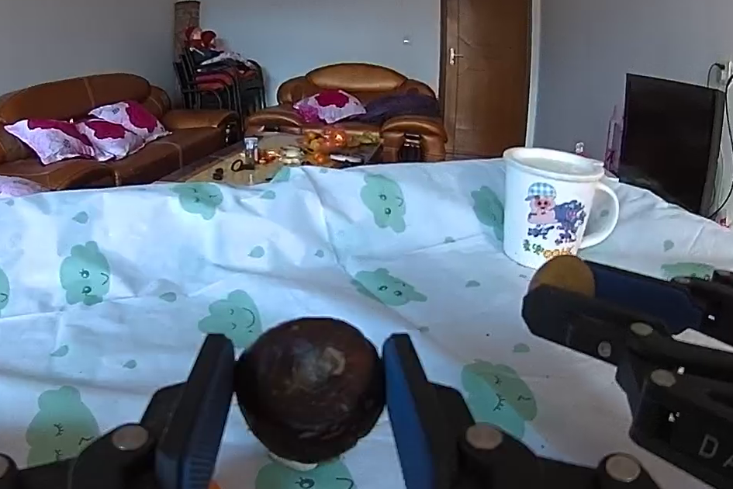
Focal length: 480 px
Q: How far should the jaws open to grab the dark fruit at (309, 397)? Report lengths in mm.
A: That'd be about 37 mm.
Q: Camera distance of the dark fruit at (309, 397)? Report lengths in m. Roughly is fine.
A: Maybe 0.11 m.
